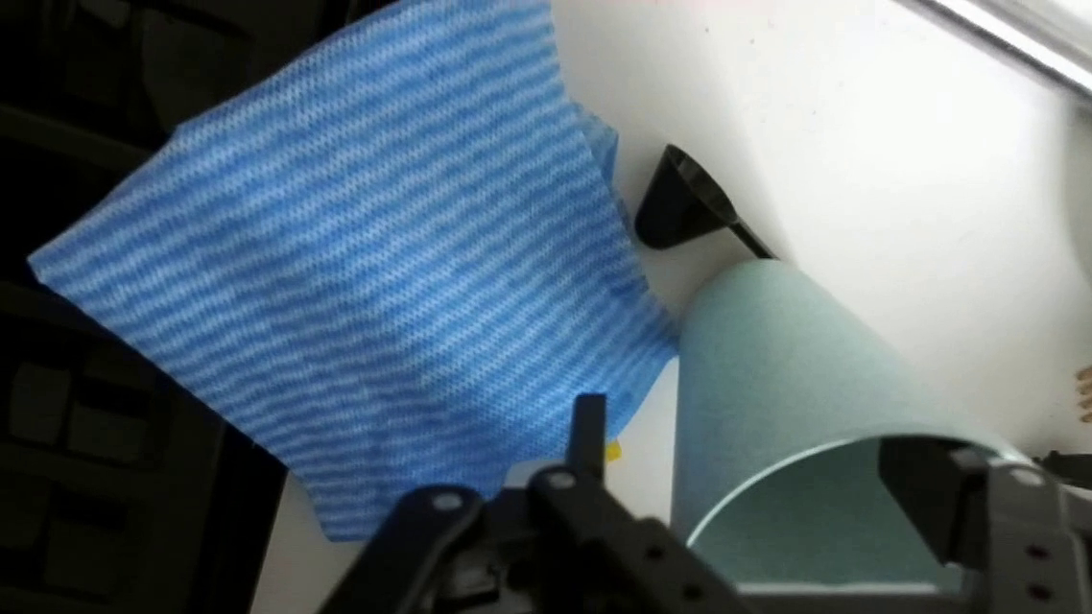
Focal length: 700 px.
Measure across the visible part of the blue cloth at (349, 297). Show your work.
Physical span ≈ 15.6 cm
Endpoints: (181, 383), (614, 163)
Span in pixels = √((614 − 181)² + (383 − 163)²) = 486 px
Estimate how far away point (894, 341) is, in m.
0.29
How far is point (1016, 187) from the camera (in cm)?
27.3
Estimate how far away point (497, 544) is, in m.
0.11
